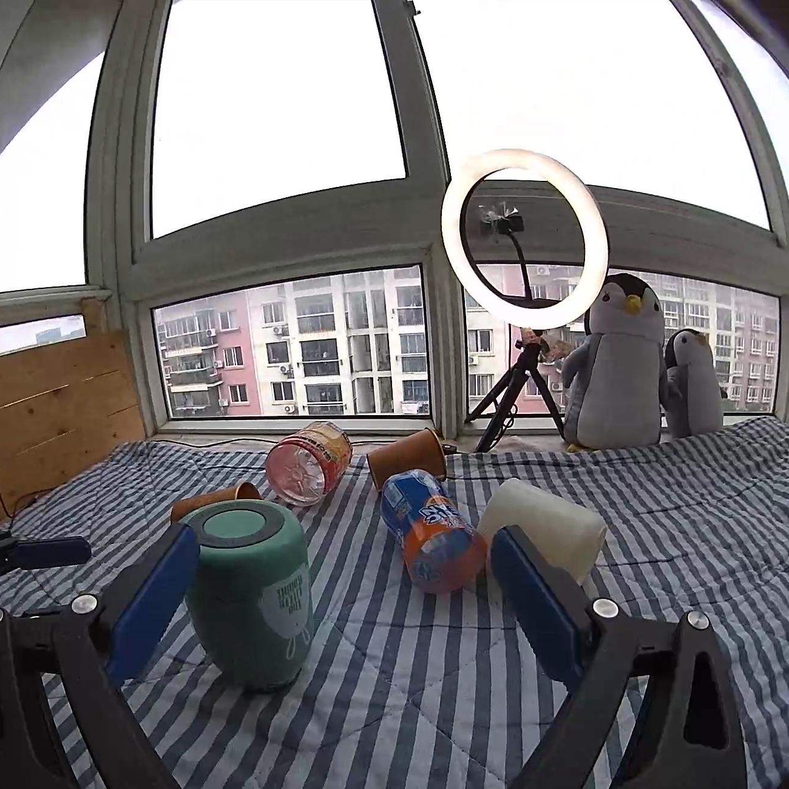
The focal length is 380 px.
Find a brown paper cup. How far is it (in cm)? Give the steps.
Position in the image: (420, 450)
Opposite edges: (371, 472), (442, 452)
Apparent size = √((442 - 371)² + (472 - 452)²) = 74 px
Actual size ≈ 8.8 cm
Distance from the camera = focal length · actual size / apparent size = 380 · 8.8 / 74 = 45.2 cm
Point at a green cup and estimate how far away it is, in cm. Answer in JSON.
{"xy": [249, 598], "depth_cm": 16.7}
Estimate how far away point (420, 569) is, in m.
0.27
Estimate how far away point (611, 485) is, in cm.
38.3
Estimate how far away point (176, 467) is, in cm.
58.7
